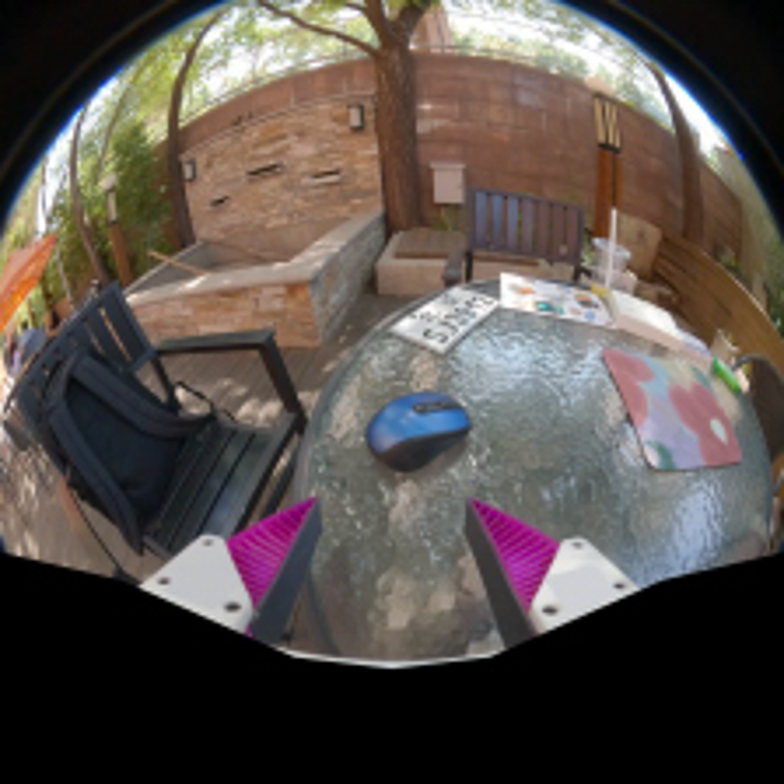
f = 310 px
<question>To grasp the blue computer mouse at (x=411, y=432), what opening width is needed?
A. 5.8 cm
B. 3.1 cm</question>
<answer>A</answer>
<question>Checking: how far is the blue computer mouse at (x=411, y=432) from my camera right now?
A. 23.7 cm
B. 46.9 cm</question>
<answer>A</answer>
